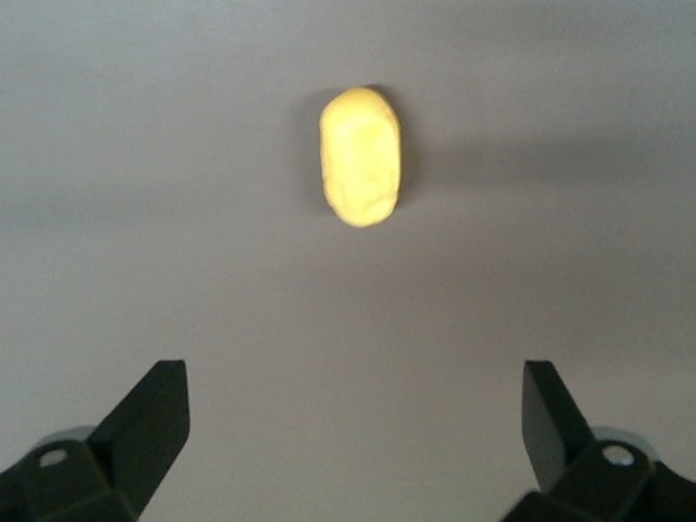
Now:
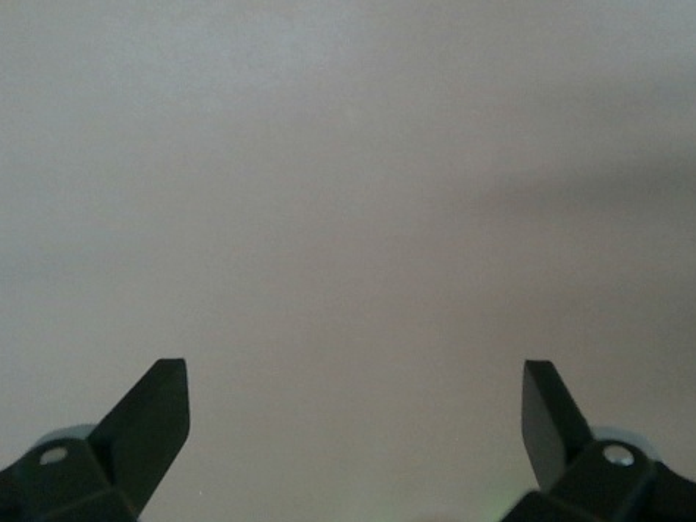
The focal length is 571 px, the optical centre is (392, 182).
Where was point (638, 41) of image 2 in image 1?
[685, 33]
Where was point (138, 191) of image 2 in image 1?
out of view
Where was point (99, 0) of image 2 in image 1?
out of view
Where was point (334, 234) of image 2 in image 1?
[238, 279]
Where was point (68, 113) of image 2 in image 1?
out of view
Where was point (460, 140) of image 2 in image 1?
[421, 160]
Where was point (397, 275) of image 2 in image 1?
[325, 335]
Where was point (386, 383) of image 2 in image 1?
[309, 464]
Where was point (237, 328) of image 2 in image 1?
[105, 394]
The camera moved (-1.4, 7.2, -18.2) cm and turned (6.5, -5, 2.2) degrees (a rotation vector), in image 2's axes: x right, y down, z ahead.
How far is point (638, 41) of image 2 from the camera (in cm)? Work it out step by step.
Match in image 1: (685, 33)
Lens distortion: small
Corrected for the turn = (685, 33) rotated by (-6.5, 5, -2.2) degrees = (738, 83)
Disparity in x = 738 − 638 = 100 px
Pixels from centre = 738 − 392 = 346 px
Depth = (focal length × move right − pixels from centre × move ahead) / disparity = (571 × (-1.4) − 346 × (-18.2)) / 100 = (-799.4 − (-6297.2)) / 100 = 5497.8 / 100 = 55.0 cm
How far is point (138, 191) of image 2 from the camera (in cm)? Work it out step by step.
Match in image 1: out of view, so can't triangulate
Depth by eye ≈ 62.6 cm
